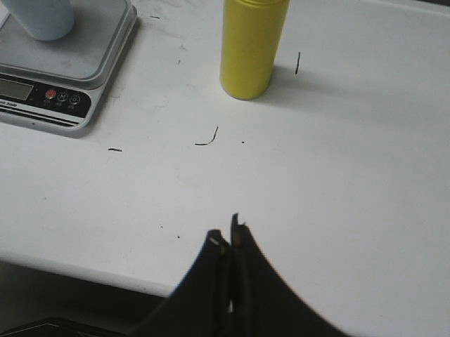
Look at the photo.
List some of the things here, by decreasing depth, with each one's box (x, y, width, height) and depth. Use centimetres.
- silver digital scale: [0, 0, 137, 133], 40.8 cm
- light blue cup: [1, 0, 74, 41], 37.8 cm
- yellow cylindrical can: [220, 0, 69, 100], 34.6 cm

